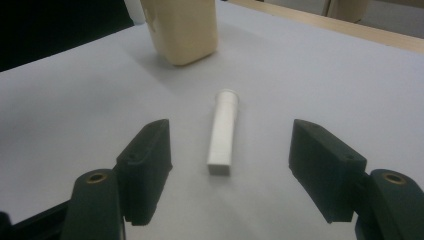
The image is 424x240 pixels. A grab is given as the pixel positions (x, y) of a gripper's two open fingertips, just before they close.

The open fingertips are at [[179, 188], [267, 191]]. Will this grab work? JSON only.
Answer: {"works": false, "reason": "misses"}

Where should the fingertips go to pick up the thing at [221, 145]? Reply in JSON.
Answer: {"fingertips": [[202, 133], [247, 134]]}

